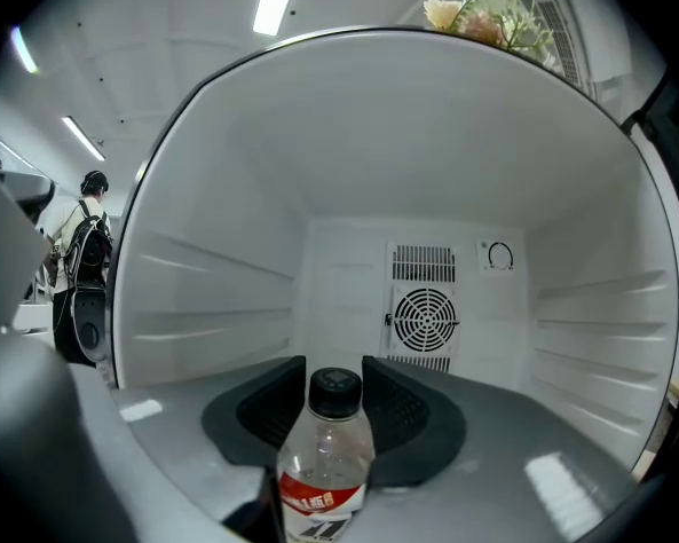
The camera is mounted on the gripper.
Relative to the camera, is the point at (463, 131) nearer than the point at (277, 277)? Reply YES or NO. YES
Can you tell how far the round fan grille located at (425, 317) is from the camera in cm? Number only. 20.9
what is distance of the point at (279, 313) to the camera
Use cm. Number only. 19.0
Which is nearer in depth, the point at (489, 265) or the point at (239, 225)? point at (239, 225)
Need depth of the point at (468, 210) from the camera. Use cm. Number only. 18.9
